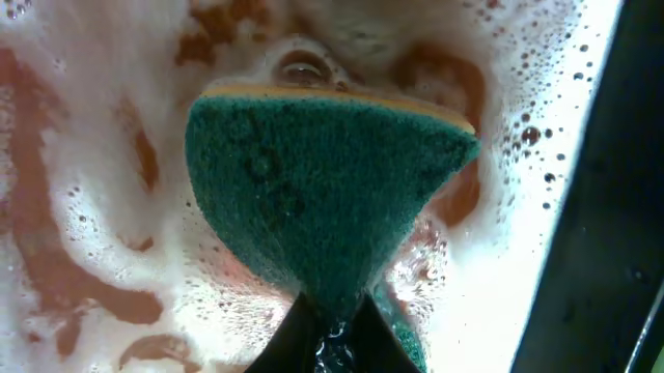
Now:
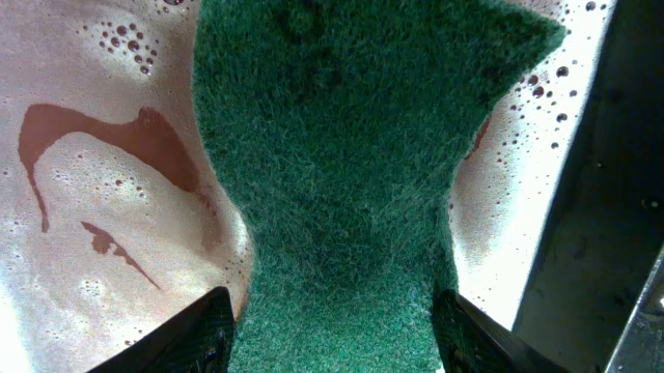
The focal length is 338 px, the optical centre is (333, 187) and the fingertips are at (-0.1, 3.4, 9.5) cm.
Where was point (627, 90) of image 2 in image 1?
[608, 162]
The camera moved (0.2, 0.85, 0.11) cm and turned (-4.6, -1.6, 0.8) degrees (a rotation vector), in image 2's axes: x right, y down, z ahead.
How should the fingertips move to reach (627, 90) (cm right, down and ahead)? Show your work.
In image 1: (608, 162)
Lens distortion: small
Without the rotation = (608, 162) rotated by (4.6, 1.6, -0.8) degrees = (626, 130)
Shift in y = 130 − 90 = 40 px
Pixels from centre = 130 − 187 = -57 px
Depth = (focal length × move down − pixels from centre × move ahead) / shift = (338 × 0.85 − (-57) × 0.11) / 40 = (287.3 − (-6.27)) / 40 = 293.57 / 40 = 7.3 cm
Right of the camera = (x − centre x) × depth / focal length = (627 − 333) × 7.3 / 338 = 6.3 cm
Down from the camera = (y − centre y) × depth / focal length = (90 − 187) × 7.3 / 338 = -2.1 cm
Offset = (right, down, depth) − fingertips = (6.3, -2.1, 7.3) − (-0.1, 3.4, 9.5) = (6.4, -5.5, -2.2) cm
Between the fingers? no
